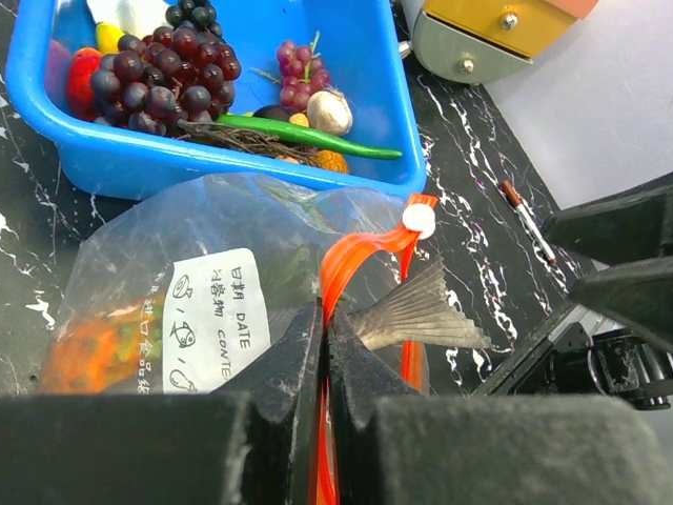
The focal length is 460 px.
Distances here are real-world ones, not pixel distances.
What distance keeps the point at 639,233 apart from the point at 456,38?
0.473m

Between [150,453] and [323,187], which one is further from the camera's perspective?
[323,187]

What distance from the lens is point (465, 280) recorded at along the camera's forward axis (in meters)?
0.572

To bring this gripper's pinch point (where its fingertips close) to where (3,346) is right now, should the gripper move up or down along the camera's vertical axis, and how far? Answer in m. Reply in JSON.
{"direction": "down", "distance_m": 0.044}

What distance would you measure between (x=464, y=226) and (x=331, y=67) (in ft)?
0.866

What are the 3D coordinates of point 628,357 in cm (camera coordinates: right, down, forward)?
(31.3, 11.2, 48.7)

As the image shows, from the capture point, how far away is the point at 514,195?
0.685 metres

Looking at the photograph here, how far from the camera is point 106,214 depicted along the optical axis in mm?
372

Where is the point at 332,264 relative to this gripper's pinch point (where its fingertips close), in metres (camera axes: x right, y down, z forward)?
(0.003, -0.016, -0.010)

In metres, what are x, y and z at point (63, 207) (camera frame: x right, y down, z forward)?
(-0.217, -0.036, 0.356)

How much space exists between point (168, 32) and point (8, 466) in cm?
41.7

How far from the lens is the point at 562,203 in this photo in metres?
0.759

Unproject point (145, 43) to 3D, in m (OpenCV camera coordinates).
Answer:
(-0.165, -0.181, 0.390)

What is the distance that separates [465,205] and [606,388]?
278mm

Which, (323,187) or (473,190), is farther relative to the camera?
(473,190)

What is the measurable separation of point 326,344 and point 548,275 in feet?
2.094

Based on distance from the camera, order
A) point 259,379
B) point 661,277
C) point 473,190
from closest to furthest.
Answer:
point 259,379
point 661,277
point 473,190

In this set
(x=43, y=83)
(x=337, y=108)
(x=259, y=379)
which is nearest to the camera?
(x=259, y=379)

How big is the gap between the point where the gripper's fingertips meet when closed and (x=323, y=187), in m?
0.204

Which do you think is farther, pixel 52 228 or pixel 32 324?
pixel 52 228

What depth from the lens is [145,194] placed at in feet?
1.212

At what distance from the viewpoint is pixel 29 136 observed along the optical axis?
1.189 feet

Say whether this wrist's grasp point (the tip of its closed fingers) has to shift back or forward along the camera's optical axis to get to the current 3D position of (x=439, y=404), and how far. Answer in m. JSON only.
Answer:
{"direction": "back", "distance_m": 0.115}

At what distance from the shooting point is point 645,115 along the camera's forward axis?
2.175 feet

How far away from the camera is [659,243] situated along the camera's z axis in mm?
226

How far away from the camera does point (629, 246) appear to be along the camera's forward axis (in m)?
0.229

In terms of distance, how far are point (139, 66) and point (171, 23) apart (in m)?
0.155
